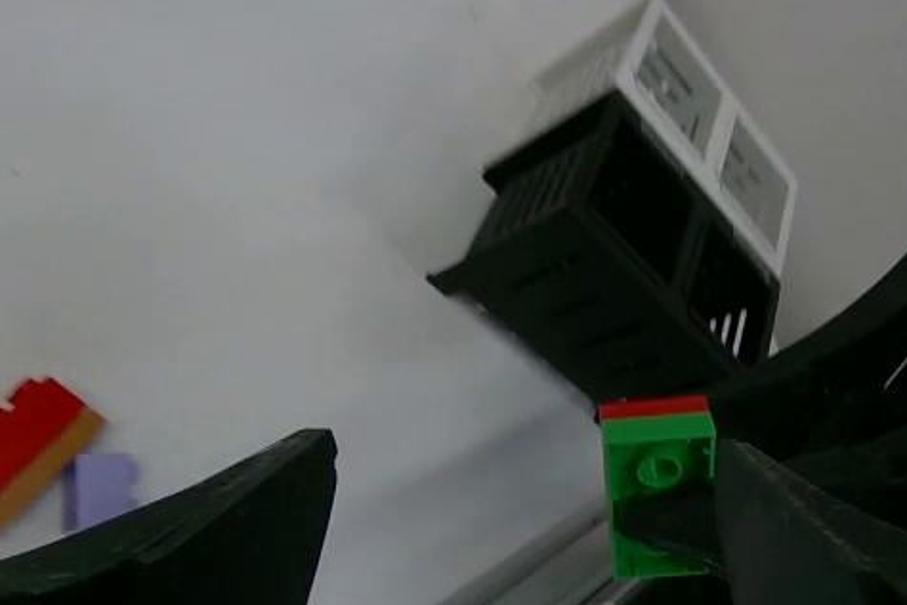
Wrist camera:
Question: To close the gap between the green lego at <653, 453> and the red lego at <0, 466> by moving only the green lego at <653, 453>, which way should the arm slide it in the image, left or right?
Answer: left

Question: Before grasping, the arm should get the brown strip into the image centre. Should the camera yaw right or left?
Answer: left

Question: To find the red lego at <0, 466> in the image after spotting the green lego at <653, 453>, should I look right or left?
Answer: left

